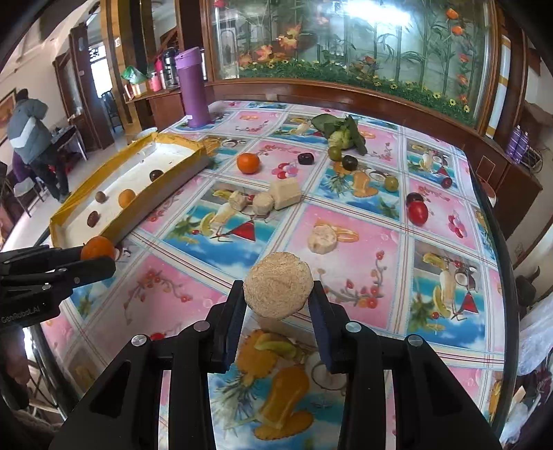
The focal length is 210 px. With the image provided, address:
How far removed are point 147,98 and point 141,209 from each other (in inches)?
67.85

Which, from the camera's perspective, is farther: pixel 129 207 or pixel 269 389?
pixel 129 207

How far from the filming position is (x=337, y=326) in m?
0.078

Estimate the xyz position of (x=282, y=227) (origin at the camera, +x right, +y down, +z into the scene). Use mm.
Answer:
(9, -4, 244)

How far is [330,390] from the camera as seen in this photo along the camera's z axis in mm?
130

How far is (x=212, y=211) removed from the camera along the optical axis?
10.52 inches

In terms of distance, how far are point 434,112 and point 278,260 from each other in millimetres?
1294

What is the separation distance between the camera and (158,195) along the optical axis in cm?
26.9

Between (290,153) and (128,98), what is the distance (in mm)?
2051

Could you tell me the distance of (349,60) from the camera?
86.4cm

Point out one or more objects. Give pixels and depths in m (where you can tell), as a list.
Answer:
- person (28, 138)
- round tan cake (278, 285): 0.102 m
- red tomato (418, 213): 0.228 m

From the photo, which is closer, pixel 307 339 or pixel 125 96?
pixel 307 339

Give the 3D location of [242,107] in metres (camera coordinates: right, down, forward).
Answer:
(-0.093, -0.352, 0.530)

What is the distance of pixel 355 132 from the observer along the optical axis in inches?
12.95

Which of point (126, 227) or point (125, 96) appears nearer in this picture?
point (126, 227)

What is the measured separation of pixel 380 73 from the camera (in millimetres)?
832

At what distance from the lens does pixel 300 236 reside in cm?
23.4

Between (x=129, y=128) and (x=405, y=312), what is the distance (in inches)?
103.71
